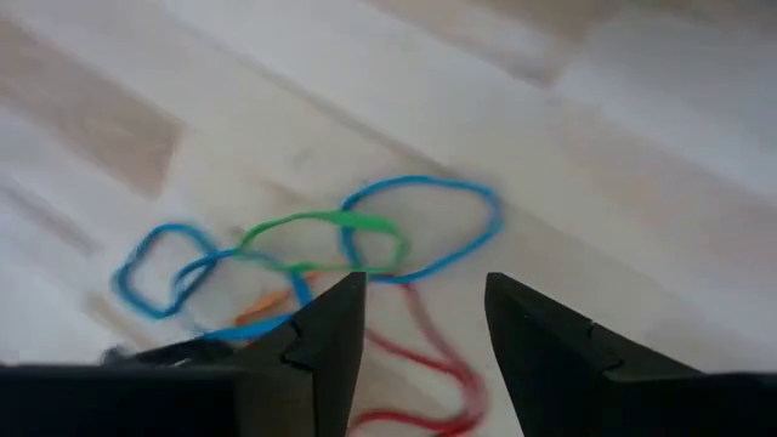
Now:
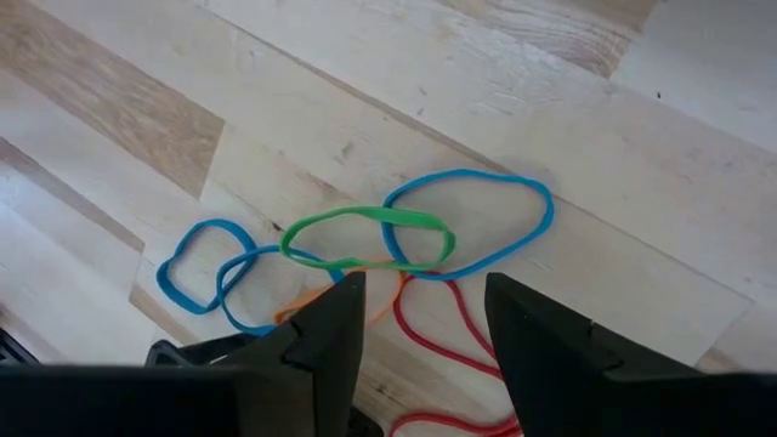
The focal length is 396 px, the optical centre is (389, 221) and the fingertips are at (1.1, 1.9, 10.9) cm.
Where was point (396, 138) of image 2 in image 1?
[354, 145]
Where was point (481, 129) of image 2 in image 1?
[434, 137]
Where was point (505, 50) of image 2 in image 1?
[457, 63]
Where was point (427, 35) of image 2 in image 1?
[387, 48]
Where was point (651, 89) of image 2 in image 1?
[588, 100]
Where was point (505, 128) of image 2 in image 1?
[458, 136]
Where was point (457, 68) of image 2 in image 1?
[413, 79]
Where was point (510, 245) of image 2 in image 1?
[462, 249]
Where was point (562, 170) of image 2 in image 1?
[508, 176]
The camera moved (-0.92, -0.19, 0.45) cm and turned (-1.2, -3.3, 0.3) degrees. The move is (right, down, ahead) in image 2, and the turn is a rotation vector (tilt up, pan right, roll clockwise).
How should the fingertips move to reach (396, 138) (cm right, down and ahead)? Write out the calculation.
In image 1: (354, 145)
Lens distortion: small
Without the rotation = (354, 145) rotated by (1.2, 3.3, -0.3) degrees = (376, 137)
Shift in x = 376 - 396 = -20 px
Pixels from centre = 376 - 389 = -13 px
Depth = (focal length * move right - pixels from centre * move ahead) / shift = (396 * (-0.92) - (-13) * 0.45) / (-20) = (-364.32 - (-5.85)) / (-20) = -358.47 / (-20) = 17.9 cm
Right of the camera = (x - centre x) * depth / focal length = (396 - 389) * 17.9 / 396 = 0.3 cm
Down from the camera = (y - centre y) * depth / focal length = (138 - 221) * 17.9 / 396 = -3.8 cm
From the fingertips = (right, down, depth) - fingertips = (0.3, -3.8, 17.9) - (1.1, 1.9, 10.9) = (-0.8, -5.7, 7.0) cm
Would closing now pinch that exact spot? no
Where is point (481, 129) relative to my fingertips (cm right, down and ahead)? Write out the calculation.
In image 1: (434, 137)
Lens distortion: small
Without the rotation = (434, 137) rotated by (1.2, 3.3, -0.3) degrees = (457, 127)
Shift in x = 457 - 481 = -24 px
Pixels from centre = 457 - 389 = 68 px
Depth = (focal length * move right - pixels from centre * move ahead) / shift = (396 * (-0.92) - 68 * 0.45) / (-24) = (-364.32 - 30.6) / (-24) = -394.92 / (-24) = 16.5 cm
Right of the camera = (x - centre x) * depth / focal length = (481 - 389) * 16.5 / 396 = 3.8 cm
Down from the camera = (y - centre y) * depth / focal length = (129 - 221) * 16.5 / 396 = -3.8 cm
From the fingertips = (right, down, depth) - fingertips = (3.8, -3.8, 16.5) - (1.1, 1.9, 10.9) = (2.7, -5.7, 5.6) cm
Would closing now pinch that exact spot? no
